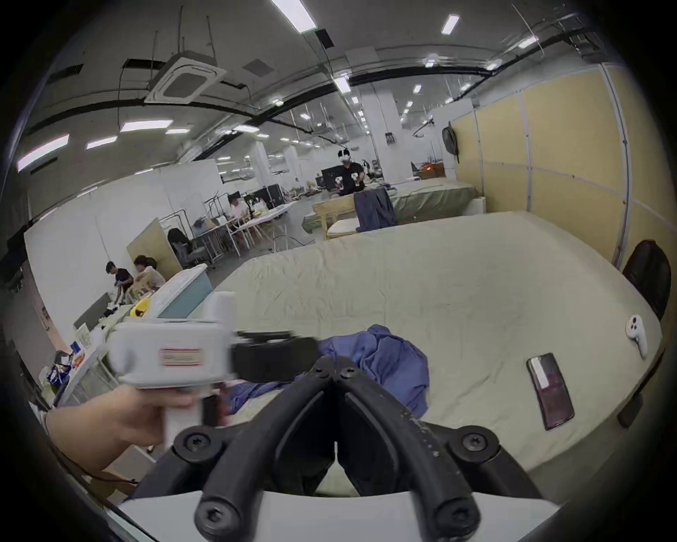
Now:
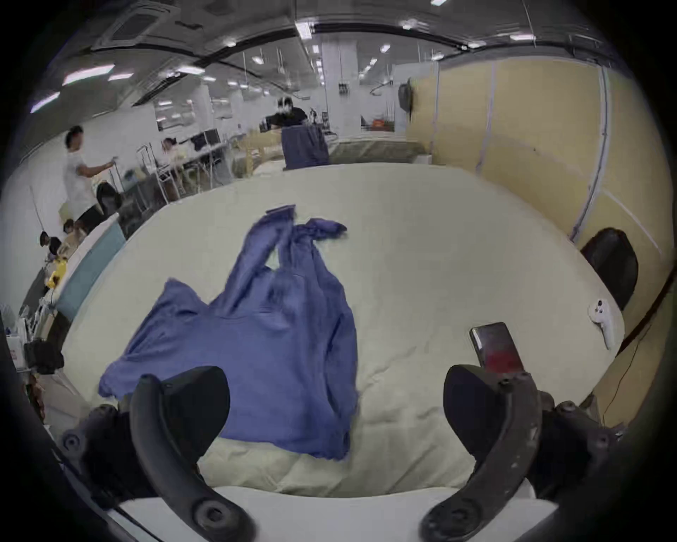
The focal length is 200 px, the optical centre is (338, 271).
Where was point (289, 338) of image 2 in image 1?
[400, 378]
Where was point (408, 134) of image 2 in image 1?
[459, 178]
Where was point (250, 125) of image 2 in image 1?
[306, 178]
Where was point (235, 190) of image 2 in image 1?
[320, 251]
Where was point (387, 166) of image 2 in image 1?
[450, 222]
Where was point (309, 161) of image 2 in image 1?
[380, 223]
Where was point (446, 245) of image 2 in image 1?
[509, 297]
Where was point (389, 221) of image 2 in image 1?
[462, 281]
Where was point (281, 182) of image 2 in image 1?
[363, 246]
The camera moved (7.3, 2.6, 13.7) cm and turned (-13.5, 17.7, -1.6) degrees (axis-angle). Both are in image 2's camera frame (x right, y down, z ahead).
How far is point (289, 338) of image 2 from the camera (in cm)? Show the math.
In image 1: (400, 378)
Lens distortion: too large to triangulate
Estimated depth ≈ 28.2 cm
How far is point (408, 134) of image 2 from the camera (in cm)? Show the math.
In image 1: (459, 178)
Lens distortion: too large to triangulate
Estimated depth ≈ 251.9 cm
